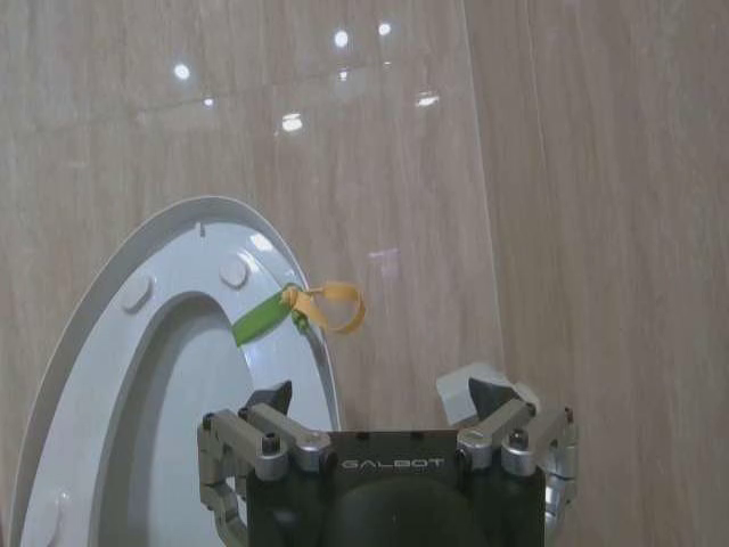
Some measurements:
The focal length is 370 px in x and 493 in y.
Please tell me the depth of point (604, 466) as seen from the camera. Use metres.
0.458 metres, roughly.

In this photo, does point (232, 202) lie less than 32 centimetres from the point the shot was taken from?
No.

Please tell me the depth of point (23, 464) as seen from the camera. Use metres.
It's about 0.438 metres away.

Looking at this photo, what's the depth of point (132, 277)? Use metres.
Point (132, 277) sits about 0.487 metres away.

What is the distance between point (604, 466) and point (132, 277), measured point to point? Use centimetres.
It's about 63.4 centimetres.

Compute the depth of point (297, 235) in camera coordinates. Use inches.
Its depth is about 28.8 inches.

